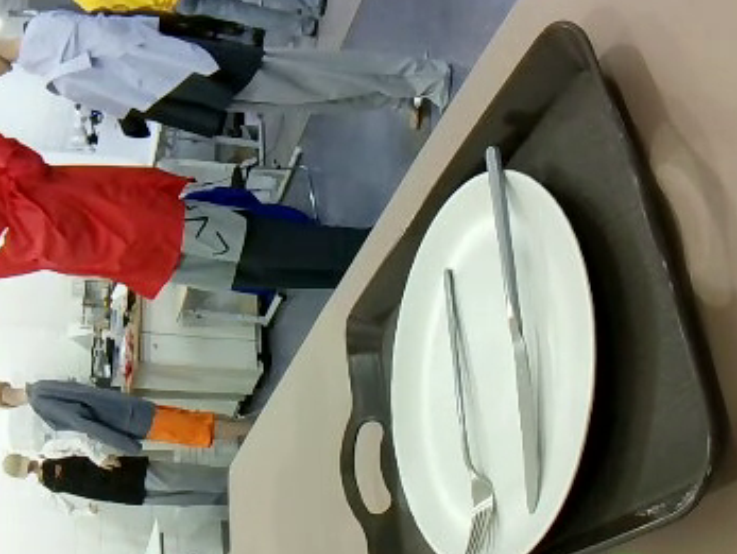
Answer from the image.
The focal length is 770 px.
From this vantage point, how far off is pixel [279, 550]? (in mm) 956 mm
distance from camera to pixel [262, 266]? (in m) 2.601 m
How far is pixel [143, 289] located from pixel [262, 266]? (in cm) 45.5 cm
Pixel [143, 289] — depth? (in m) 2.674 m
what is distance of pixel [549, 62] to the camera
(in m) 0.450 m
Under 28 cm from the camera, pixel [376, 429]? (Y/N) N
